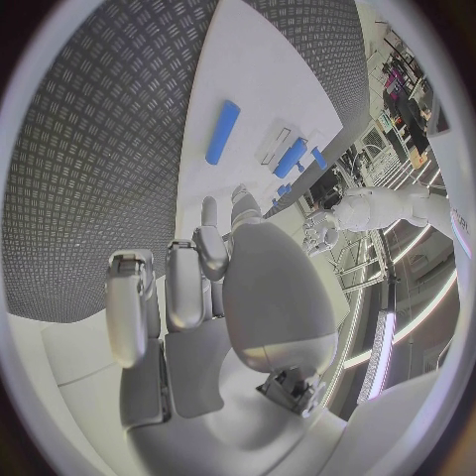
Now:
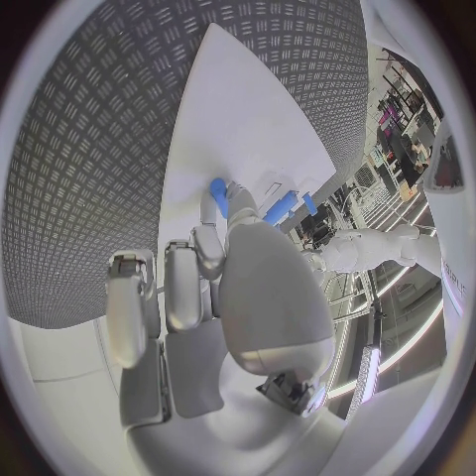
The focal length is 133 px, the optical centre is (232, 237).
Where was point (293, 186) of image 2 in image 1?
[302, 135]
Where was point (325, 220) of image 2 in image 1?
[336, 187]
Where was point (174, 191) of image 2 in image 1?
[194, 135]
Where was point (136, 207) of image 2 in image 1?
[158, 155]
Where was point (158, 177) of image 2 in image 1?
[180, 121]
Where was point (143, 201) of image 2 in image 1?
[165, 148]
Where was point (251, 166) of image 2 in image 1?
[262, 111]
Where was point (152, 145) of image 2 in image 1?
[176, 89]
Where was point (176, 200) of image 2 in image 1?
[196, 145]
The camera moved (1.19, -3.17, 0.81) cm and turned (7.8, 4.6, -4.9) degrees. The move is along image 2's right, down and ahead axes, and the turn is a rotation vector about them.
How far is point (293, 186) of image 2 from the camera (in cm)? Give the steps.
Same point in image 1: (302, 135)
Lens distortion: too large to triangulate
Estimated depth ≈ 17.7 cm
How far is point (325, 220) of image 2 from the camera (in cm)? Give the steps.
Same point in image 1: (336, 187)
Lens distortion: too large to triangulate
Estimated depth ≈ 151.1 cm
